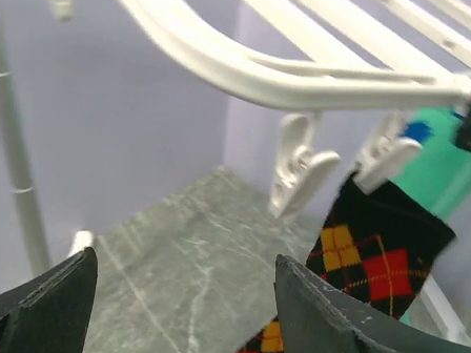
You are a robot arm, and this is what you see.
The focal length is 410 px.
**Question:** Before grasping the upright pole at pixel 1,106, does the gripper need to go left?
1: No
2: Yes
**Answer:** 2

**Question:** Is the clip at pixel 301,173 on the left or right of the gripper as seen in the photo?
1: right
2: left
**Answer:** 1

**Question:** I want to know how far the sock at pixel 373,263 is from the camera.
1: 31.2 inches
2: 10.0 inches
3: 17.7 inches
4: 5.7 inches
**Answer:** 2

**Question:** lateral delta fingertips to the sock at pixel 373,263
1: left 4.4 inches
2: right 4.4 inches
**Answer:** 2

**Question:** How far is the clip at pixel 301,173 in front of your fingers, counting only the direction they point?
1: 2.1 inches
2: 4.3 inches
**Answer:** 1

**Question:** Approach-axis distance from fingertips to the upright pole at pixel 1,106, please.
1: 13.2 inches
2: 6.0 inches
3: 8.9 inches
**Answer:** 3

